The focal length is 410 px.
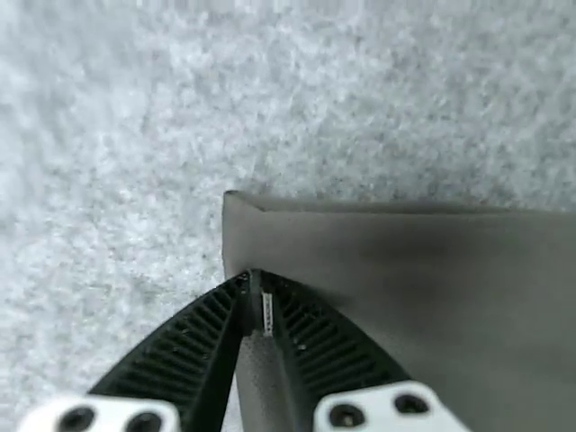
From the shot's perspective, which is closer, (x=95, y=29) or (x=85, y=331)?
(x=95, y=29)

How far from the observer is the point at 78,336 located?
12.8cm

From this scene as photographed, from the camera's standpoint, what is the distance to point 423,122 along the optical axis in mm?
105

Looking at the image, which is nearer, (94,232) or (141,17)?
(141,17)

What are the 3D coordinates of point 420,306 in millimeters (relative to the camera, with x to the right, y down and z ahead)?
(42, 28, 122)

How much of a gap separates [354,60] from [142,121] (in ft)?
0.18

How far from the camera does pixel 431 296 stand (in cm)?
12.0

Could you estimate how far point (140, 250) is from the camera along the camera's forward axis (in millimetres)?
117

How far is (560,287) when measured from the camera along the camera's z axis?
11.9 centimetres

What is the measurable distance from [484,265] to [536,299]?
2.1 centimetres

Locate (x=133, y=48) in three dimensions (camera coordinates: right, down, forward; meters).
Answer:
(-0.034, -0.039, 0.097)

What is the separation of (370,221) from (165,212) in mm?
57

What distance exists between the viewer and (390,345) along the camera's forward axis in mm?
127

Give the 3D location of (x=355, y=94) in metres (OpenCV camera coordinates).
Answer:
(0.019, -0.029, 0.102)

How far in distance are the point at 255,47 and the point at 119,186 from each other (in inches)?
2.00

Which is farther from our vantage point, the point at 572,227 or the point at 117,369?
the point at 572,227

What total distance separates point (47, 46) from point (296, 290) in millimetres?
87

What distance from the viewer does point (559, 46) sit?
0.322ft

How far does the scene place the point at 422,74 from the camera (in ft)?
0.33

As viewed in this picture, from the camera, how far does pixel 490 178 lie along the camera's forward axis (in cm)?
11.1

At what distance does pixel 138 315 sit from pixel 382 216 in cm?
7.9
